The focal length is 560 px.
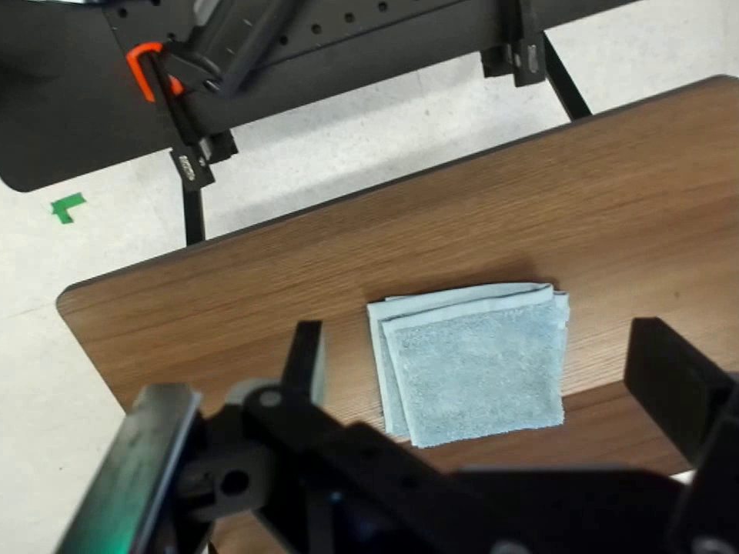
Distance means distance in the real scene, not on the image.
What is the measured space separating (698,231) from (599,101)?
0.663m

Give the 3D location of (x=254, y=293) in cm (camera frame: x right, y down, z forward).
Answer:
(-10.8, 1.6, 53.2)

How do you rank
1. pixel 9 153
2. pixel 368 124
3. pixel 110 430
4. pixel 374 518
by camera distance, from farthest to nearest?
pixel 110 430, pixel 368 124, pixel 9 153, pixel 374 518

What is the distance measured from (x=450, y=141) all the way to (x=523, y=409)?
72.0cm

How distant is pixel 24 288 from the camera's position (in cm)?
131.2

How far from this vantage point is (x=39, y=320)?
1.348 m

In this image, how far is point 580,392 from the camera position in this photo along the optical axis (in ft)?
1.979

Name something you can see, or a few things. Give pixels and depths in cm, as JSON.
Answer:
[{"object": "light blue-green folded cloth", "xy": [481, 370], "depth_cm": 56.1}, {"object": "brown wooden table", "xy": [623, 185], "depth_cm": 50.1}, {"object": "black bench", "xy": [68, 100], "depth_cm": 44.3}]

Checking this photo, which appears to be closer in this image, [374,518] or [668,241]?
[374,518]

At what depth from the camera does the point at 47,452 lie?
1.506 meters

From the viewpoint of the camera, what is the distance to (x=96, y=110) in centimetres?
44.8

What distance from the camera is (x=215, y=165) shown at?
1.168 metres

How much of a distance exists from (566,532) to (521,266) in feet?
1.539

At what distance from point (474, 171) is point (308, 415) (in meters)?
0.413

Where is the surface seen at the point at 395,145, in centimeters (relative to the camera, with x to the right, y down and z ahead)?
(5.3, -27.2, 116.1)

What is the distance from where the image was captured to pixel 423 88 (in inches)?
43.66

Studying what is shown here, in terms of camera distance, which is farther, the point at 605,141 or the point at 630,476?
the point at 605,141

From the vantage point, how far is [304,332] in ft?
0.489
